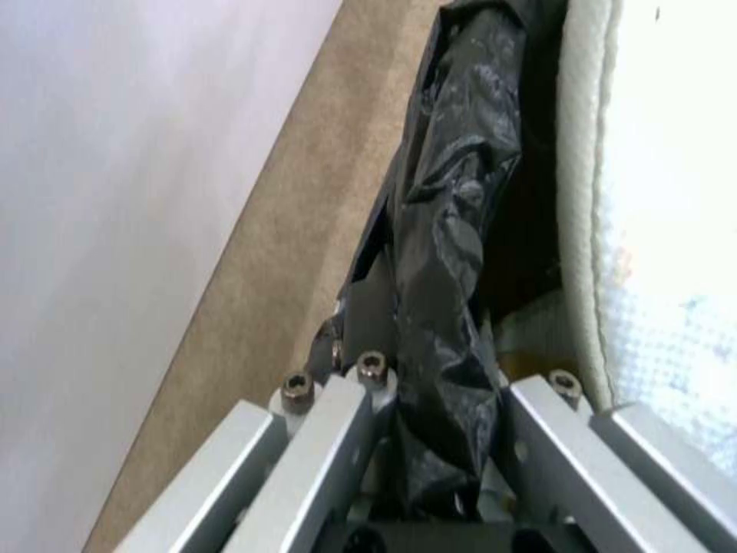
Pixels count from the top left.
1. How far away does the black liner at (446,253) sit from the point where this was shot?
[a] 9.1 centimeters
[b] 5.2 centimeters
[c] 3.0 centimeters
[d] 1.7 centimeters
a
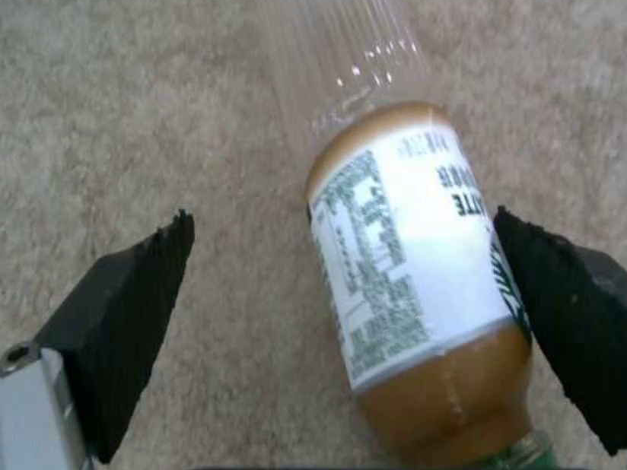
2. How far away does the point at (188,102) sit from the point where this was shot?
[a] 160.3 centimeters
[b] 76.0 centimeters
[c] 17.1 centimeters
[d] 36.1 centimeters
c
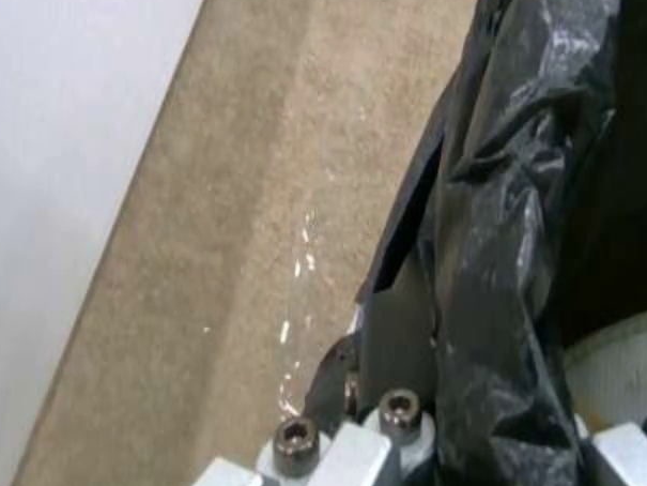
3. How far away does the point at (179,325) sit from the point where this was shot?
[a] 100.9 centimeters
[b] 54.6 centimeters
b
